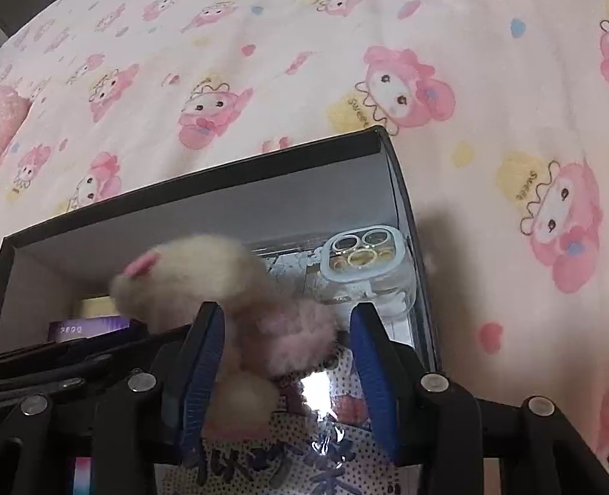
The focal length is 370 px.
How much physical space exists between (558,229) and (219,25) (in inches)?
17.10

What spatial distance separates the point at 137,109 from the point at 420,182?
0.323 m

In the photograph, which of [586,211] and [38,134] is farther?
[38,134]

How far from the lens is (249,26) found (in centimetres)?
38.4

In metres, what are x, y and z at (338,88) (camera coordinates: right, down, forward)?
(0.028, -0.124, 0.273)

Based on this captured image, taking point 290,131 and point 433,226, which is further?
point 290,131

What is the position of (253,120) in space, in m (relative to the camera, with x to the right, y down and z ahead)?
(-0.044, -0.109, 0.308)

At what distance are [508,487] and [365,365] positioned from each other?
52mm

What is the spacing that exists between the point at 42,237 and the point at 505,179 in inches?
12.89

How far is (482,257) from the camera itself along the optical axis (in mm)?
207

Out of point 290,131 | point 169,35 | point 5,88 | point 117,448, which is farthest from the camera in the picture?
point 5,88

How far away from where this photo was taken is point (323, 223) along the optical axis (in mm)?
230

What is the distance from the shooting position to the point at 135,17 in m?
0.524

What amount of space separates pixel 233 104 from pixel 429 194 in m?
0.211

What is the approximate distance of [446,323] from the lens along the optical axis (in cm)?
20.1

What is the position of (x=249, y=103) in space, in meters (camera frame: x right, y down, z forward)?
(-0.051, -0.134, 0.328)

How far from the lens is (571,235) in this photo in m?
0.181

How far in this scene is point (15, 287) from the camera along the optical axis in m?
0.233

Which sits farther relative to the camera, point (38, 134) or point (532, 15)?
point (38, 134)

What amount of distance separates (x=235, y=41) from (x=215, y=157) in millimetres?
171

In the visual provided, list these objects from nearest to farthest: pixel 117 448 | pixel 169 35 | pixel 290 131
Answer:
pixel 117 448 → pixel 290 131 → pixel 169 35

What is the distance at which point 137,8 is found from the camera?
544 mm

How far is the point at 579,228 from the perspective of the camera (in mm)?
178
